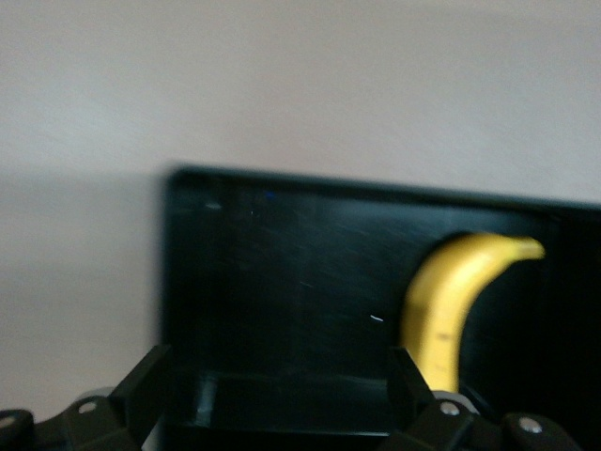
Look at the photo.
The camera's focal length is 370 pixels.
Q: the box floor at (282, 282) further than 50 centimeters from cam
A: nope
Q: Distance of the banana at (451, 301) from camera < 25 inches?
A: yep
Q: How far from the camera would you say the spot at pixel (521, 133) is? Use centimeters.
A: Estimated at 30.6 centimeters.
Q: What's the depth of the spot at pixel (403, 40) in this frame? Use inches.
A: Close to 11.4 inches.
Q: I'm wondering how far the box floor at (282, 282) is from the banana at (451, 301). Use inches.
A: That's roughly 5.3 inches.
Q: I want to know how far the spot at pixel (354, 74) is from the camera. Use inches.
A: Looks like 11.5 inches.
